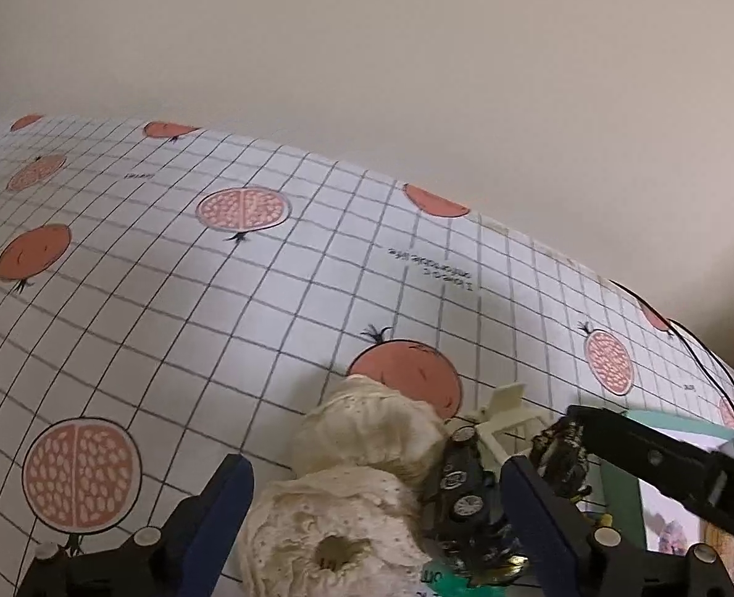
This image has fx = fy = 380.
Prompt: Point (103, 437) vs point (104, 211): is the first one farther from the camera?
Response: No

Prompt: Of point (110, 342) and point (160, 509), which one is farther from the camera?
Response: Point (110, 342) is farther.

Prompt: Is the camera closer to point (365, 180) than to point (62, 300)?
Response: No

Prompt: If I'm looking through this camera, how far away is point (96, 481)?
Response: That's 0.128 m.

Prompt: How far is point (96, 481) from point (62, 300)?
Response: About 0.122 m.

